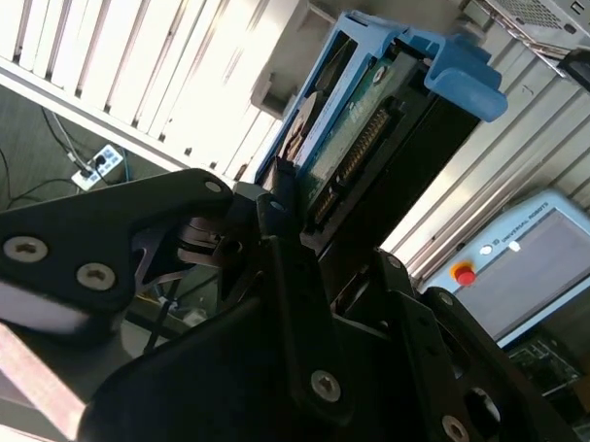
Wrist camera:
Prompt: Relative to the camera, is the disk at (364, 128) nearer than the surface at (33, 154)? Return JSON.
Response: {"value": true}

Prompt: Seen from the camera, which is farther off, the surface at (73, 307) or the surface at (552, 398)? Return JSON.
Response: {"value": "surface at (552, 398)"}

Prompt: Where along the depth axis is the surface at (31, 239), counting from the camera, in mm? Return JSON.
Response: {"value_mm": 68}

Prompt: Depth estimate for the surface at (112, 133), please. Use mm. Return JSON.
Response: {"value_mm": 537}

